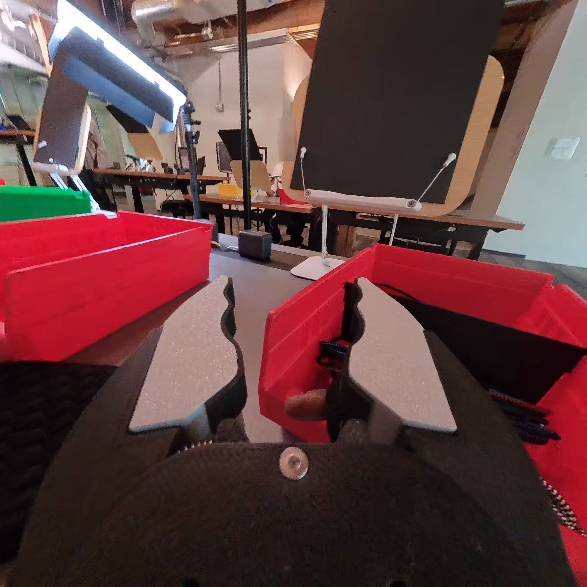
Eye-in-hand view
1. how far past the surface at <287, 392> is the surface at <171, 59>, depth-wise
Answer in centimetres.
462
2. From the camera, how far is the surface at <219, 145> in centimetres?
290
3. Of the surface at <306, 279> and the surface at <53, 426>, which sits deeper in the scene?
surface at <306, 279>
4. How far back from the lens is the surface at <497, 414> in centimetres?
6
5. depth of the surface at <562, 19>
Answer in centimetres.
301
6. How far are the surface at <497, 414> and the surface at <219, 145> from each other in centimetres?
347
